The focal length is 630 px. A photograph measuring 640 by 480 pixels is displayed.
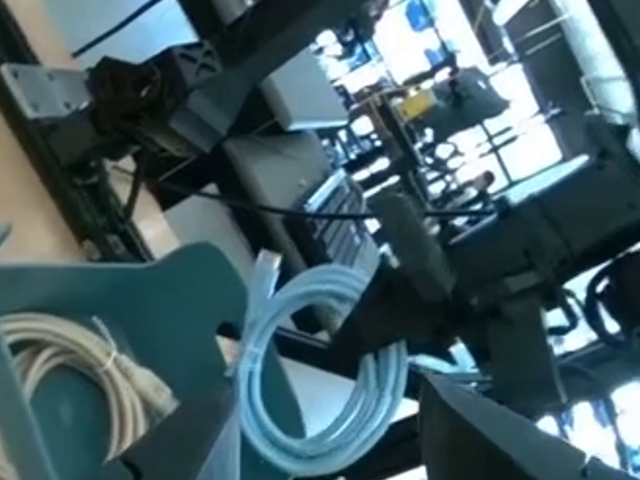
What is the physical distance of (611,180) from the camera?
1.187 ft

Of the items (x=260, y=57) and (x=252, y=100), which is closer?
(x=260, y=57)

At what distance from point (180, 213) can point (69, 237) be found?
0.774ft

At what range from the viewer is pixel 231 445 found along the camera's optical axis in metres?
0.088

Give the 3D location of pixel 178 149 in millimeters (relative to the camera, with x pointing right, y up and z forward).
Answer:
(-122, 77, 541)

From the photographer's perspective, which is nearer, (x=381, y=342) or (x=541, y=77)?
(x=381, y=342)

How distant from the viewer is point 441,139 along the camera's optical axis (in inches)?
133.20

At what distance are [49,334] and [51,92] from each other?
10.73 inches

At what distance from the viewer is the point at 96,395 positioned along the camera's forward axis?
43.0 cm

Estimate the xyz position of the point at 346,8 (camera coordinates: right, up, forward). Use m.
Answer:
(0.019, 0.178, 0.506)

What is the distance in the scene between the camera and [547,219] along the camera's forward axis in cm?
36.7

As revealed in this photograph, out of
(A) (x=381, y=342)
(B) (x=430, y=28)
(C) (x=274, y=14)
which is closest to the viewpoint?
(A) (x=381, y=342)

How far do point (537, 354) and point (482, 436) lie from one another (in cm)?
29.4

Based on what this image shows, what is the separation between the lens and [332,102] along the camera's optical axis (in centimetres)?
119.6

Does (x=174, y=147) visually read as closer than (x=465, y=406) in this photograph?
No

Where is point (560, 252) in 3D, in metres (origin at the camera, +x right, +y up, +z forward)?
(0.132, -0.008, 0.361)

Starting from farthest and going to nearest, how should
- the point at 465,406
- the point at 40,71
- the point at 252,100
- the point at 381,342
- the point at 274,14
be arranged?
the point at 252,100 → the point at 40,71 → the point at 274,14 → the point at 381,342 → the point at 465,406

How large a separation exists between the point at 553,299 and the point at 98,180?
392 millimetres

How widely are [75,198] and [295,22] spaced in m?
0.234

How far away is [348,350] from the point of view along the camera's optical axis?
39.7cm

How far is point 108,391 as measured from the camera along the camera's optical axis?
412mm

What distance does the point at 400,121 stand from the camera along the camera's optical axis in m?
3.391

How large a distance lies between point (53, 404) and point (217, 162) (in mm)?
501
